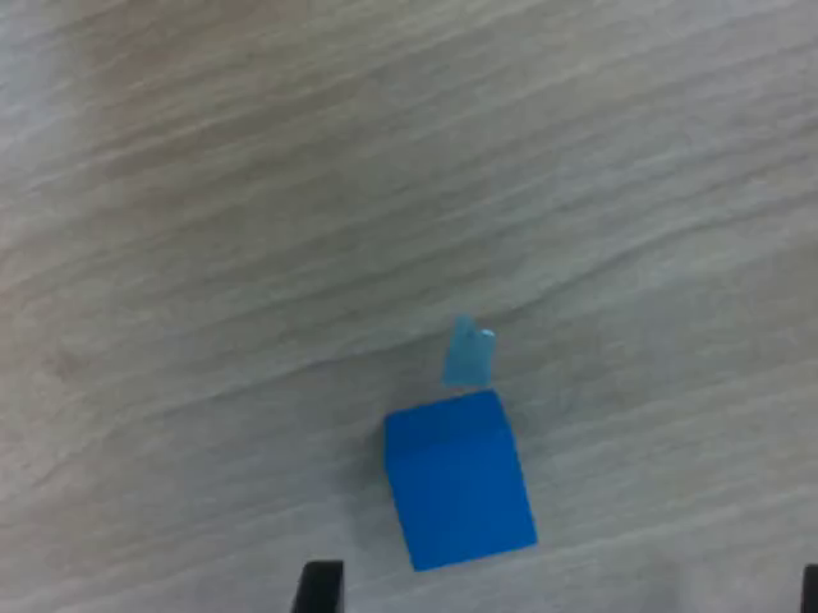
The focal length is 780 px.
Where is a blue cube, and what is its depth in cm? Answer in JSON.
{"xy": [453, 465], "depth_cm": 15.0}
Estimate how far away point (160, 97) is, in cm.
15.9
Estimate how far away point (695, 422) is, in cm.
17.5
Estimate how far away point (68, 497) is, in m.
0.180
